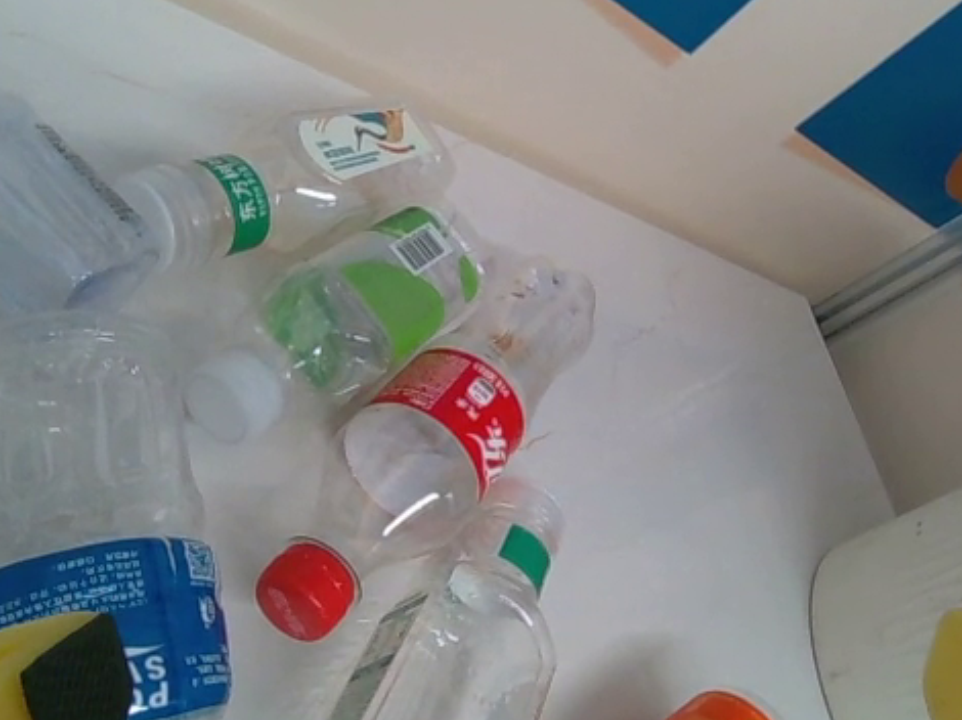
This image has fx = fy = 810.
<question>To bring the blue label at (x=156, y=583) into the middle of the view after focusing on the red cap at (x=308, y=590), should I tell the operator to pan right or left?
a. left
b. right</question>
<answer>a</answer>
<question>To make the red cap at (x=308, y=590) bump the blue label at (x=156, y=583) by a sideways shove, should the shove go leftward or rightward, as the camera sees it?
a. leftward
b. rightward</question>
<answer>a</answer>
